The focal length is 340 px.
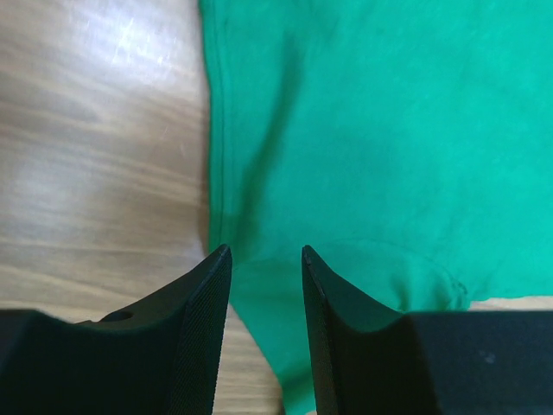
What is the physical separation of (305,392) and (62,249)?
17.5 centimetres

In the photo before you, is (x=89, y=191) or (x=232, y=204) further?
(x=232, y=204)

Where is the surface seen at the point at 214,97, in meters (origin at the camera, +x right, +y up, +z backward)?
(-0.030, 0.054, -0.160)

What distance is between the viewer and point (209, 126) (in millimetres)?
165

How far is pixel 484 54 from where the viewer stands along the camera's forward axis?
203 millimetres

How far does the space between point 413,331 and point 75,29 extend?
0.165m

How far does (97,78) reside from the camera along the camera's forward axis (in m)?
0.144

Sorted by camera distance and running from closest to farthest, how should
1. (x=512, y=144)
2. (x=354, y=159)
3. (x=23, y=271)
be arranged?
(x=23, y=271) → (x=354, y=159) → (x=512, y=144)

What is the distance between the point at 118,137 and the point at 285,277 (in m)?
0.118

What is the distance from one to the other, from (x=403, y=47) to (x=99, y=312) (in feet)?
0.702

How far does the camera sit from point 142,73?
14.9 centimetres

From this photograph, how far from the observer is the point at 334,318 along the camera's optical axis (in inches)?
2.88

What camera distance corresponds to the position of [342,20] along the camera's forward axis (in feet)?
0.546

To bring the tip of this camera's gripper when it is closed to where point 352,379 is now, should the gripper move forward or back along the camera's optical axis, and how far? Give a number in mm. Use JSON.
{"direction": "back", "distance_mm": 92}

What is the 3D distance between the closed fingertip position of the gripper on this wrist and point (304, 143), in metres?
0.066

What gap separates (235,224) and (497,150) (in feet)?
0.604

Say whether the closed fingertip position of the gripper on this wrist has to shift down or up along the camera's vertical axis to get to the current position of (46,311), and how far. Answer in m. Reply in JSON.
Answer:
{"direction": "down", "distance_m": 0.031}

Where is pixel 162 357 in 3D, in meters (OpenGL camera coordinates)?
(-0.022, -0.028, -0.064)

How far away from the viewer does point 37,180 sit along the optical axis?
0.484ft

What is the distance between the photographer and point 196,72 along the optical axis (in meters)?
0.156

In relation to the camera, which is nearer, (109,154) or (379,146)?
(109,154)

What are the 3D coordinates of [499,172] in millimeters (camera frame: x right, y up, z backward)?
(155, 27, -234)

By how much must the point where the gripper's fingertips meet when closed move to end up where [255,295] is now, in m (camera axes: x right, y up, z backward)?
(-0.007, -0.031, -0.051)

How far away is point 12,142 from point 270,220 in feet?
0.401

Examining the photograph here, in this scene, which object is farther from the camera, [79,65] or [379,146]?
[379,146]

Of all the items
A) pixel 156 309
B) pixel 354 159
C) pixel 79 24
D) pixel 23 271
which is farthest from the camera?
pixel 354 159

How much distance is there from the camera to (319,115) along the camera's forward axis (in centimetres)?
17.8
